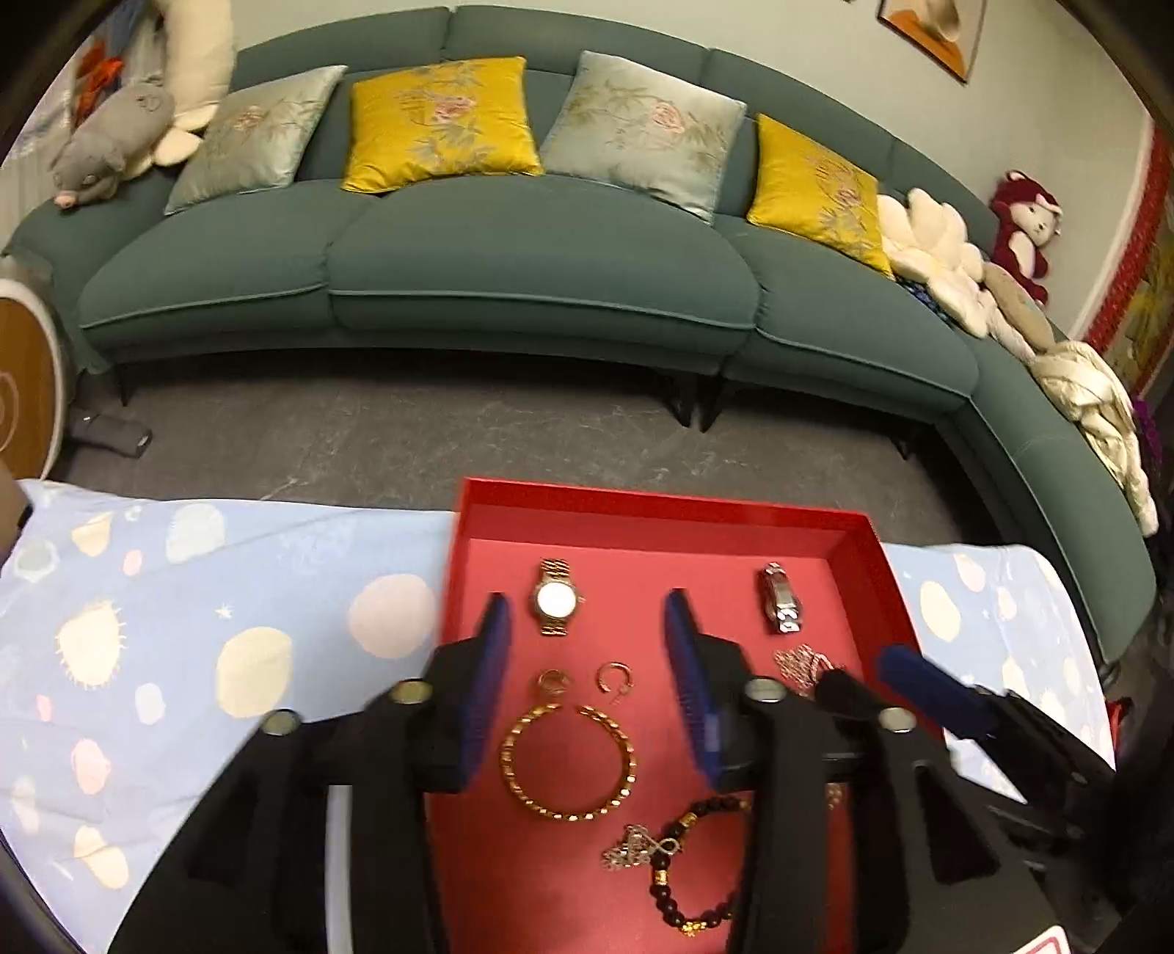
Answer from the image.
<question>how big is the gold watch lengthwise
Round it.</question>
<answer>4cm.</answer>
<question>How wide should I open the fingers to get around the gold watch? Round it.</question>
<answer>2cm.</answer>
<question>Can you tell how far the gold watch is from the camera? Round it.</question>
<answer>21cm.</answer>
